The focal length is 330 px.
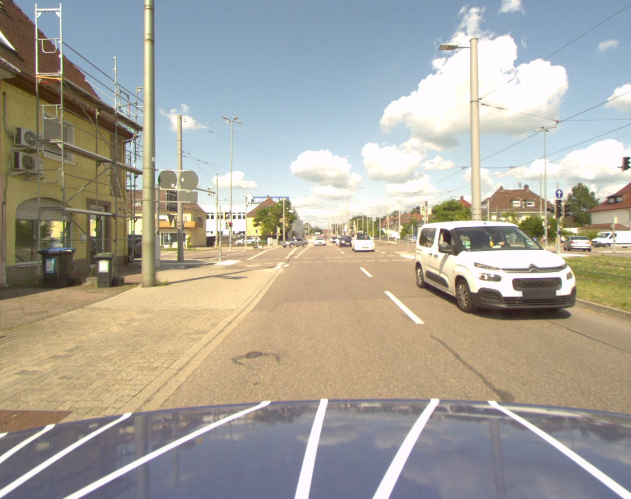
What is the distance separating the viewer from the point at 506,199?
2503 inches

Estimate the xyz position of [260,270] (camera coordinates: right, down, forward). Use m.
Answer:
(-2.56, 0.96, 15.64)

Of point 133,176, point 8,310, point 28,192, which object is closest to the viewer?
point 8,310

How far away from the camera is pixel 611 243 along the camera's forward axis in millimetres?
42261

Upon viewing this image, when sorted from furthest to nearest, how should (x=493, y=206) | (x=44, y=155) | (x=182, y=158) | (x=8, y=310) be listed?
(x=493, y=206) → (x=182, y=158) → (x=44, y=155) → (x=8, y=310)

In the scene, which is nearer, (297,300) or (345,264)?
(297,300)

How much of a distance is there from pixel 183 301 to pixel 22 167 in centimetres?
672

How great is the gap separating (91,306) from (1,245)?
181 inches

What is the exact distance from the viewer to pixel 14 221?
1019 centimetres

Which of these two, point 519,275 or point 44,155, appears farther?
point 44,155

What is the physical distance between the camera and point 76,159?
487 inches

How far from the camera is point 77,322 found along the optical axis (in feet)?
20.6

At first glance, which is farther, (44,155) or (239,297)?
(44,155)

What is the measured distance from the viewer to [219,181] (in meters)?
54.3

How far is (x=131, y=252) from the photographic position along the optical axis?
16.6 m

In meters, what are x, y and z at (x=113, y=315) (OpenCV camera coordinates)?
(-4.06, 1.32, 6.81)

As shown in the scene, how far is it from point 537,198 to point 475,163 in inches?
2524

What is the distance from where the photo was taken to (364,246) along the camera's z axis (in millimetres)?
27845

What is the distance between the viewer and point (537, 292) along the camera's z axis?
18.9 ft

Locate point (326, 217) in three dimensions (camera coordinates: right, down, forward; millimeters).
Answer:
(2356, -6639, 66457)

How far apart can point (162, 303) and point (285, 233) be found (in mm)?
54045

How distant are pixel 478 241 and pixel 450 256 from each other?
1.66 meters

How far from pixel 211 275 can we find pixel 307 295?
5.95 metres
